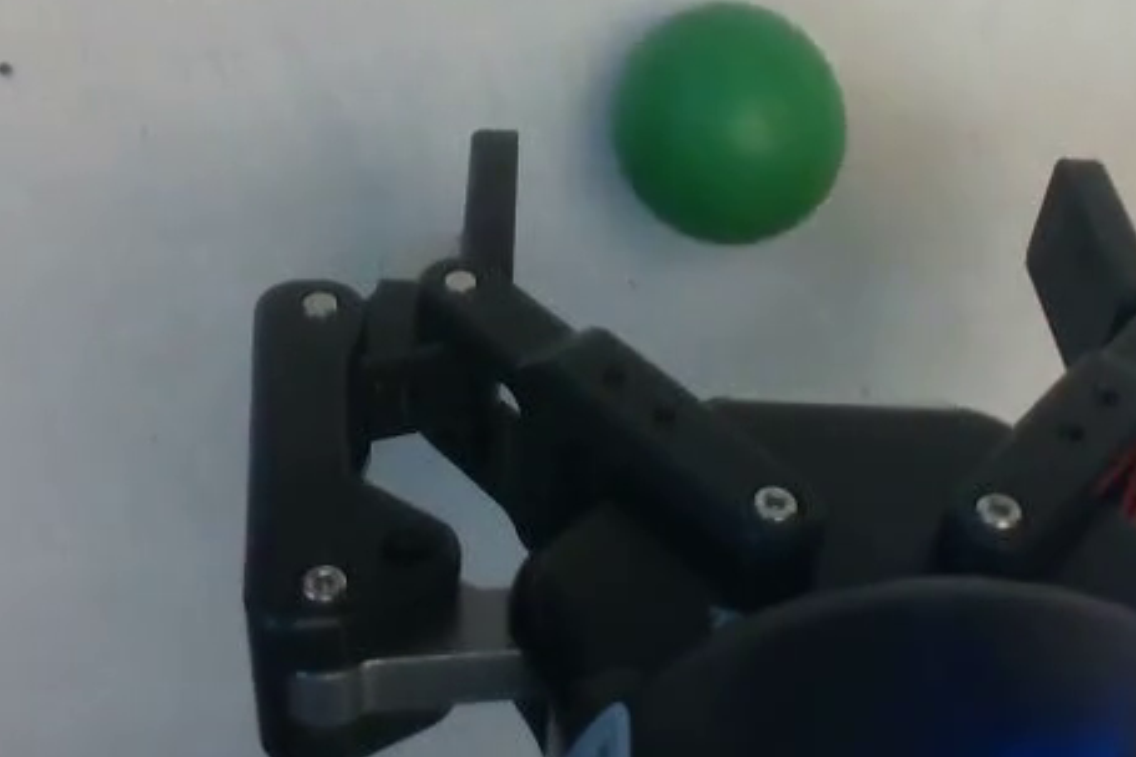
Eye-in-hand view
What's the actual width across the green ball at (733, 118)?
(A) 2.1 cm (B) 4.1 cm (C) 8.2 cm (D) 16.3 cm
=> (B)
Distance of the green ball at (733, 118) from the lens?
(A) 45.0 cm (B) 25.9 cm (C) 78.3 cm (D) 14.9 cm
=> (B)
